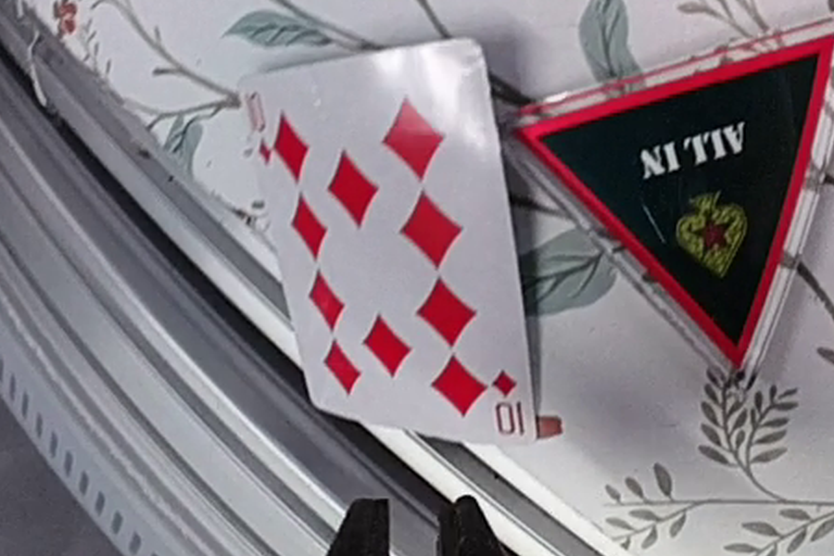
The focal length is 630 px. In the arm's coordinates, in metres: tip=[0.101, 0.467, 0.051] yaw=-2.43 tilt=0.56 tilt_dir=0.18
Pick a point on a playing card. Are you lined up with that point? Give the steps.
Playing card: pixel (379, 151)
Where the gripper would land: (500, 418)
Error right in the image ~ -0.023 m
Error up in the image ~ 0.056 m
Image right, in the arm's axes = (cos(yaw), sin(yaw)) = (cos(-2.43), sin(-2.43)) = (-0.757, -0.653)
Image up, in the arm's axes = (-sin(yaw), cos(yaw)) = (0.653, -0.757)
Move = error right * image right + error up * image up = -0.023 * (-0.757, -0.653) + 0.056 * (0.653, -0.757) = (0.054, -0.027) m
Target = tip + move = (0.101, 0.467) + (0.054, -0.027) = (0.155, 0.440) m
Distance to move = sqrt(0.054**2 + (-0.027)**2) = 0.060 m
Lined up (within 0.02 m)? 0.060 >= 0.02, so no
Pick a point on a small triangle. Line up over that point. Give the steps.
Small triangle: pixel (692, 164)
Where the gripper would land: (500, 418)
Error right in the image ~ 0.034 m
Error up in the image ~ 0.055 m
Image right, in the arm's axes = (cos(yaw), sin(yaw)) = (cos(-2.43), sin(-2.43)) = (-0.757, -0.653)
Image up, in the arm's axes = (-sin(yaw), cos(yaw)) = (0.653, -0.757)
Move = error right * image right + error up * image up = 0.034 * (-0.757, -0.653) + 0.055 * (0.653, -0.757) = (0.010, -0.064) m
Target = tip + move = (0.101, 0.467) + (0.010, -0.064) = (0.111, 0.403) m
Distance to move = sqrt(0.010**2 + (-0.064)**2) = 0.065 m
Already lined up (within 0.02 m)? 0.065 >= 0.02, so no
